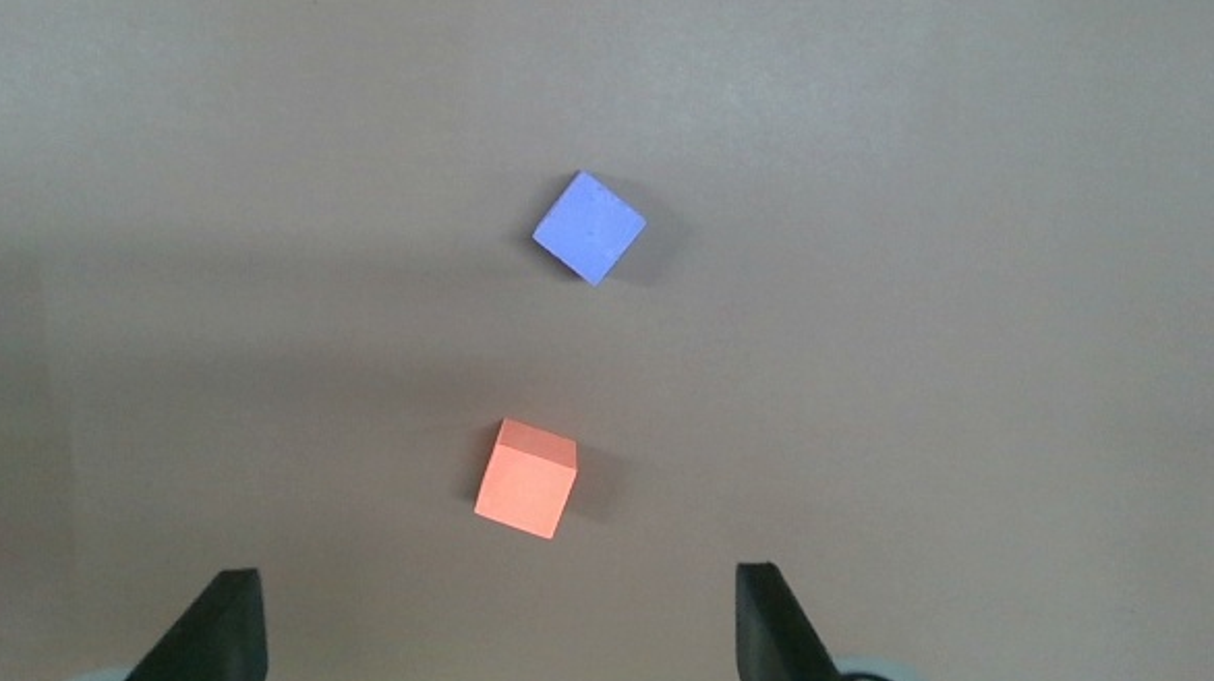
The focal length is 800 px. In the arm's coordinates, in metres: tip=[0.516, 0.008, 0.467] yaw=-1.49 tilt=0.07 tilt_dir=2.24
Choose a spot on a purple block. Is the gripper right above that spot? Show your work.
Purple block: pixel (589, 228)
Where the gripper would land: (570, 268)
Gap right in the image ≈ 0.016 m
Gap up in the image ≈ 0.036 m
Image right, in the arm's axes = (cos(yaw), sin(yaw)) = (cos(-1.49), sin(-1.49)) = (0.081, -0.997)
Image up, in the arm's axes = (-sin(yaw), cos(yaw)) = (0.997, 0.081)
Move = gap right × image right + gap up × image up = 0.016 × (0.081, -0.997) + 0.036 × (0.997, 0.081) = (0.037, -0.013) m
Goal = tip + move = (0.516, 0.008) + (0.037, -0.013) = (0.553, -0.005) m
Distance to move = √(0.037² + (-0.013)²) = 0.039 m
Lined up (within 0.02 m)? 0.039 ≥ 0.02, so no
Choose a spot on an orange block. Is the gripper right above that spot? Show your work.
Orange block: pixel (535, 462)
Where the gripper would land: (570, 268)
Gap right in the image ≈ -0.026 m
Gap up in the image ≈ -0.138 m
Image right, in the arm's axes = (cos(yaw), sin(yaw)) = (cos(-1.49), sin(-1.49)) = (0.081, -0.997)
Image up, in the arm's axes = (-sin(yaw), cos(yaw)) = (0.997, 0.081)
Move = gap right × image right + gap up × image up = -0.026 × (0.081, -0.997) + (-0.138) × (0.997, 0.081) = (-0.140, 0.015) m
Goal = tip + move = (0.516, 0.008) + (-0.140, 0.015) = (0.376, 0.023) m
Distance to move = √((-0.140)² + 0.015²) = 0.141 m
Lined up (within 0.02 m)? 0.141 ≥ 0.02, so no
